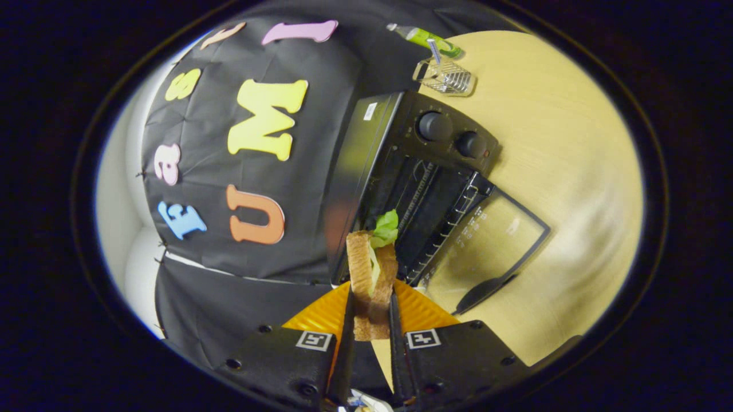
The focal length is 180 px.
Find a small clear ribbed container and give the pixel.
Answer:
[445,77]

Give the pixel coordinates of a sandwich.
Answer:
[371,274]

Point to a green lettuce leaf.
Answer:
(386, 227)

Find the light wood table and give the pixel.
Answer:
(572, 171)

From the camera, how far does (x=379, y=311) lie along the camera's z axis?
106mm

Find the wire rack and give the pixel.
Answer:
[459, 208]

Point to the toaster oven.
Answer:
(401, 171)
